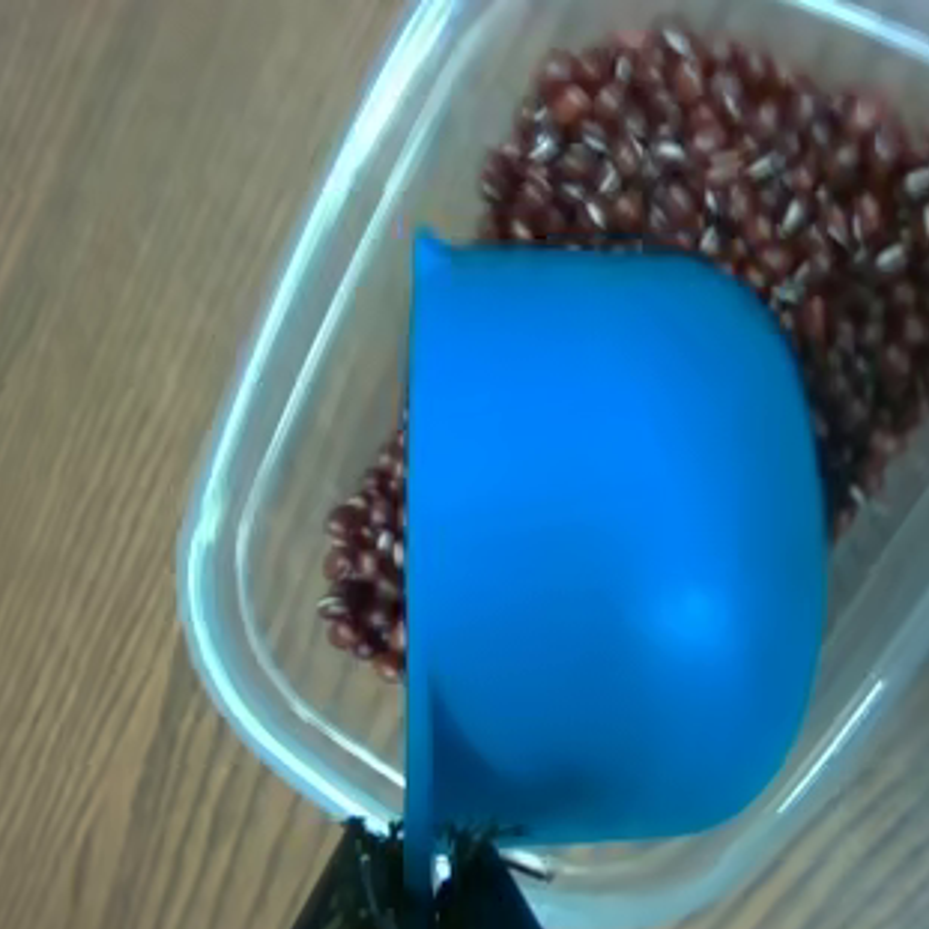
### What is the maximum extent of the small blue scoop @ column 613, row 536 in centimeters? No need to be exact. Return JSON.
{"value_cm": 7}

### Distance of the small blue scoop @ column 613, row 536 from the lens in centimeters? No need to be exact. Return JSON.
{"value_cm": 10}

